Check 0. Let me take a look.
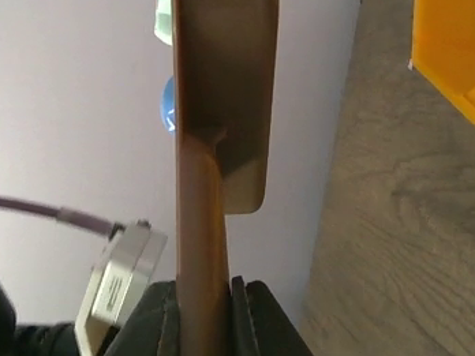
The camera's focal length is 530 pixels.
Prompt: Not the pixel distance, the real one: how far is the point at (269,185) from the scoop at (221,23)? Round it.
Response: Approximately 70 cm.

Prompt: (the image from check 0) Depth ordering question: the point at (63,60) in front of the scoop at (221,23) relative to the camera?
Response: No.

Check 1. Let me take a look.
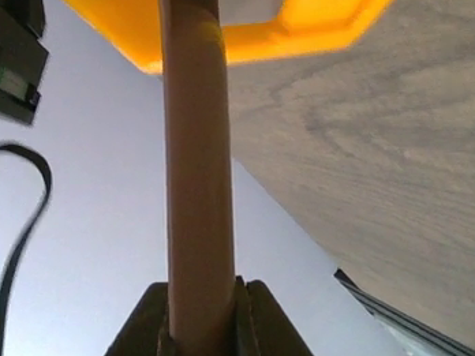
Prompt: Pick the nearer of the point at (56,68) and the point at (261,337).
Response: The point at (261,337).

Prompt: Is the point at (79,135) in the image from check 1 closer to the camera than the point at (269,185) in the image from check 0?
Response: Yes.

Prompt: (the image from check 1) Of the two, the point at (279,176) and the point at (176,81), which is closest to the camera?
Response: The point at (176,81).

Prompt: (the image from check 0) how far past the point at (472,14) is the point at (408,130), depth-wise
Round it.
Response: Approximately 16 cm.

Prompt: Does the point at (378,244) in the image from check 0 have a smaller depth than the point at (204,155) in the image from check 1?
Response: No.

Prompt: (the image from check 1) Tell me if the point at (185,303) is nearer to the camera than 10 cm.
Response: Yes.

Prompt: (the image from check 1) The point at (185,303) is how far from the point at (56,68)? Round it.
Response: Approximately 49 cm.

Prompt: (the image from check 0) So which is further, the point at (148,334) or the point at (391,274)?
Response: The point at (391,274).

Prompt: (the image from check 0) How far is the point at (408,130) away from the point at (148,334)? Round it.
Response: Approximately 51 cm.

